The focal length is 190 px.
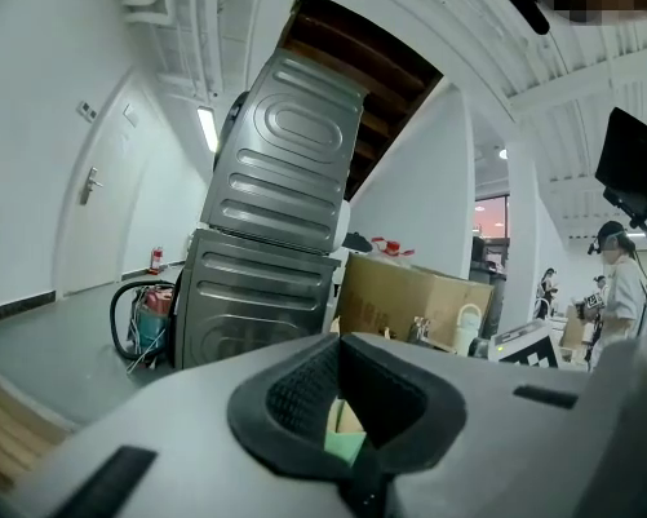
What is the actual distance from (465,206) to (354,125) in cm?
83.8

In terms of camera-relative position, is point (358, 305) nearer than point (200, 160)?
Yes

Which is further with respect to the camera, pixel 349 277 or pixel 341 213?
pixel 349 277

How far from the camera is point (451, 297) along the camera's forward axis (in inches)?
24.38

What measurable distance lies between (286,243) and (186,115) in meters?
3.115

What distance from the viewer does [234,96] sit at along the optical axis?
1621 mm

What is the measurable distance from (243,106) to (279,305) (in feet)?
2.372

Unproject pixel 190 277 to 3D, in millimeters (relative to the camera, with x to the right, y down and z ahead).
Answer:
(-420, 63, 563)

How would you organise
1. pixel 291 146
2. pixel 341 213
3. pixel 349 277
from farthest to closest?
pixel 349 277 → pixel 341 213 → pixel 291 146

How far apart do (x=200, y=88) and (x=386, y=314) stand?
2.564 m

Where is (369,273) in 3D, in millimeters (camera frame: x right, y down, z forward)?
(207, 65, 859)

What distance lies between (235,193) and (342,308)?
74.4cm

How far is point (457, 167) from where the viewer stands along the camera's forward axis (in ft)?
3.483

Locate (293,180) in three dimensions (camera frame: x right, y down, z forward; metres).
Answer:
(-0.108, -0.276, 0.653)

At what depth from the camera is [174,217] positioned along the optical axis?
9.801ft

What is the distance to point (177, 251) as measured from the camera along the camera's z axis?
135.88 inches

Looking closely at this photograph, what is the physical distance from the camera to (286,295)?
2.221 ft

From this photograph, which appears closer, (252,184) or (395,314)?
(252,184)

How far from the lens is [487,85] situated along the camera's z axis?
33.65 inches

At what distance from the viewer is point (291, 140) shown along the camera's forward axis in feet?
2.076

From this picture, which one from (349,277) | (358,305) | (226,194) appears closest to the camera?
(226,194)

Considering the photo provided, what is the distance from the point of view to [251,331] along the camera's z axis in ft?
2.100

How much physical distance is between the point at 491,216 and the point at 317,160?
15.245 ft
